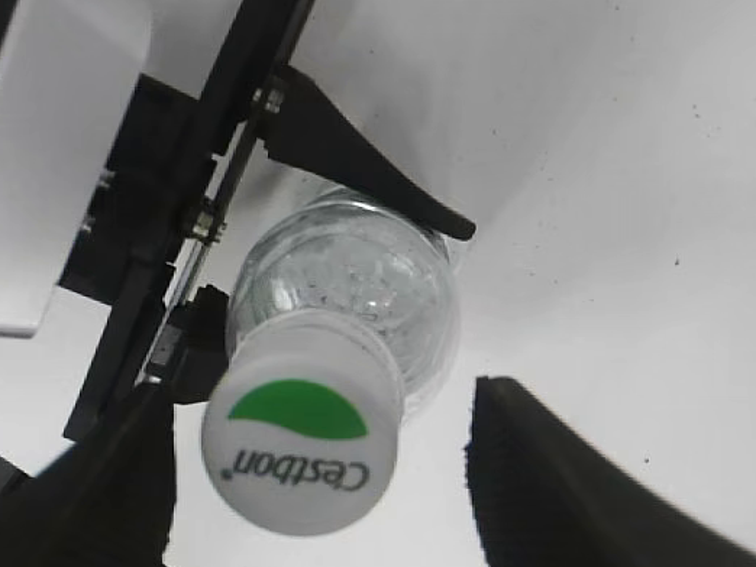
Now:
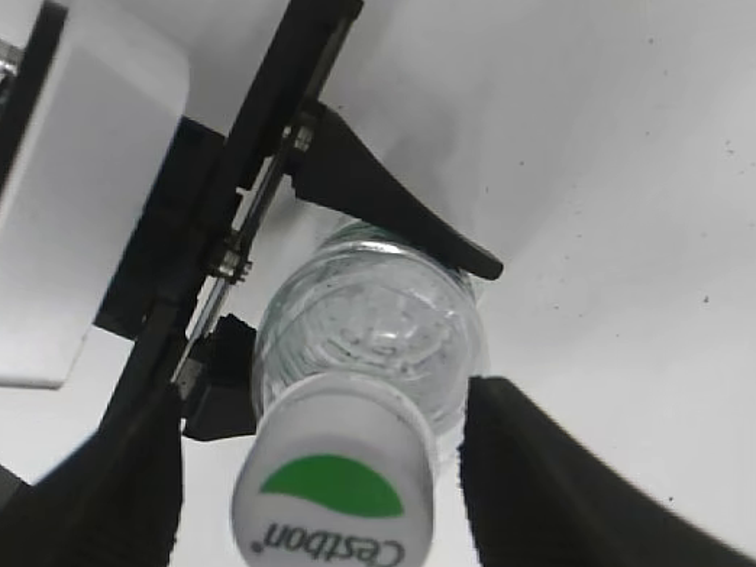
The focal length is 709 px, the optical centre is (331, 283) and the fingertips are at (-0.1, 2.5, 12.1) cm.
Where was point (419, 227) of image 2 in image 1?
[393, 187]
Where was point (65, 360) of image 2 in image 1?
[37, 308]
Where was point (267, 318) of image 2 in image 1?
[241, 275]
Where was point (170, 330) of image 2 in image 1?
[146, 292]
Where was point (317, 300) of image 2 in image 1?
[290, 251]
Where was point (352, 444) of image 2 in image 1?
[317, 370]
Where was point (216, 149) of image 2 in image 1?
[187, 111]
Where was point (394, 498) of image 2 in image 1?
[359, 420]
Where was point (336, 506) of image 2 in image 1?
[303, 430]
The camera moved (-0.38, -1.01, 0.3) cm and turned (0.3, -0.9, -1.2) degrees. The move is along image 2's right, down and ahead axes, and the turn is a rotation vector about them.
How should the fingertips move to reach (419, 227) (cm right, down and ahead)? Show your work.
Match in image 1: (393, 187)
Lens distortion: small
With the camera's turn undone = (393, 187) rotated by (-0.3, 0.9, 1.2) degrees = (406, 192)
Disparity in y = 192 - 227 = -35 px
Pixels from centre = 192 - 283 = -91 px
Depth = (focal length · move down - pixels from centre · move ahead) / disparity = (709 · (-1.01) - (-91) · 0.3) / (-35) = (-716.09 - (-27.3)) / (-35) = -688.79 / (-35) = 19.7 cm
Right of the camera = (x - centre x) · depth / focal length = (419 - 331) · 19.7 / 709 = 2.4 cm
Down from the camera = (y - centre y) · depth / focal length = (227 - 283) · 19.7 / 709 = -1.6 cm
From the fingertips = (right, down, depth) - fingertips = (2.4, -1.6, 19.7) - (-0.1, 2.5, 12.1) = (2.5, -4.1, 7.6) cm
Between the fingers? no
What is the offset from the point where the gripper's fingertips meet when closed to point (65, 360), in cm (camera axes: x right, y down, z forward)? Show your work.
Match in image 1: (37, 308)
Lens distortion: small
With the camera's turn undone = (37, 308) rotated by (-0.3, 0.9, 1.2) degrees = (49, 306)
Disparity in y = 306 - 360 = -54 px
Pixels from centre = 306 - 283 = 23 px
Depth = (focal length · move down - pixels from centre · move ahead) / disparity = (709 · (-1.01) - 23 · 0.3) / (-54) = (-716.09 - 6.9) / (-54) = -722.99 / (-54) = 13.4 cm
Right of the camera = (x - centre x) · depth / focal length = (65 - 331) · 13.4 / 709 = -5.0 cm
Down from the camera = (y - centre y) · depth / focal length = (360 - 283) · 13.4 / 709 = 1.5 cm
From the fingertips = (right, down, depth) - fingertips = (-5.0, 1.5, 13.4) - (-0.1, 2.5, 12.1) = (-4.9, -1.0, 1.3) cm
Between the fingers? no
